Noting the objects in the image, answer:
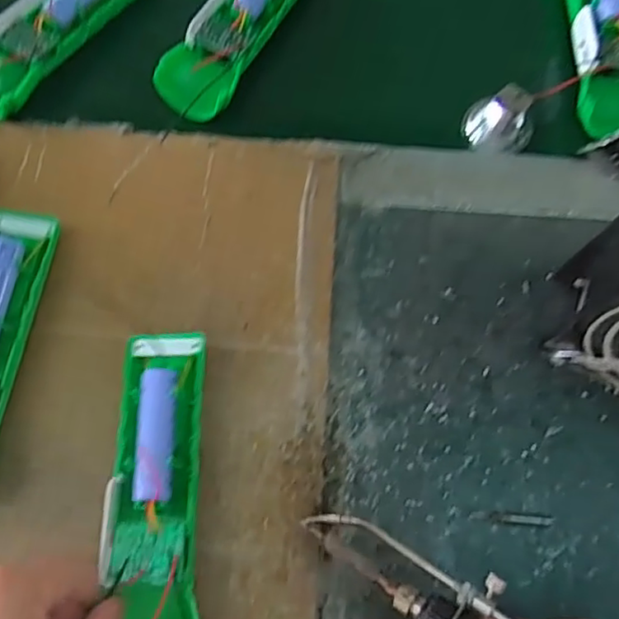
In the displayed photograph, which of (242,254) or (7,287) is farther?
(242,254)

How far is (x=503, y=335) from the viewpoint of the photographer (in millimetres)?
357

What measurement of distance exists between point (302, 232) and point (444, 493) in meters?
0.166

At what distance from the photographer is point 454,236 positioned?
372mm

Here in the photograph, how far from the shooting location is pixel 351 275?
365 mm

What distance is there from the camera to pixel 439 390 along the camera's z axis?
13.61 inches

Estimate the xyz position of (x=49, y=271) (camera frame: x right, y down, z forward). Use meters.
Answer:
(-0.150, -0.022, 0.339)

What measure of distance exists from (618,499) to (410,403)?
0.116 m

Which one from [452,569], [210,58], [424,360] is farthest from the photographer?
[210,58]

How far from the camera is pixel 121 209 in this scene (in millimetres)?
361

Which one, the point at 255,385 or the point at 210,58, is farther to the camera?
the point at 210,58

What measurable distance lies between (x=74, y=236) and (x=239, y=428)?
0.498 feet

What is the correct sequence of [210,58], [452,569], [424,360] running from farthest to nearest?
[210,58]
[424,360]
[452,569]

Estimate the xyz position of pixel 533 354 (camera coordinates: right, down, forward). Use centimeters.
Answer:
(12.5, 2.6, 35.1)

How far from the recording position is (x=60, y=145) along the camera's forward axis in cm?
37.2

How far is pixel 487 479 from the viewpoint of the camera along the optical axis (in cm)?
33.3

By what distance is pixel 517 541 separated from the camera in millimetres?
323

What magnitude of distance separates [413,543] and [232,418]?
0.116 meters

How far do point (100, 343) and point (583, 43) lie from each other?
343 millimetres

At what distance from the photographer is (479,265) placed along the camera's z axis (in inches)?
14.44

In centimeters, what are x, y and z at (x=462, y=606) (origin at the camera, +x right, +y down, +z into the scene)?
(6.3, 12.2, 25.2)

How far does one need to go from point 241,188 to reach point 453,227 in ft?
0.426

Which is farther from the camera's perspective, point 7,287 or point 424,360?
point 424,360
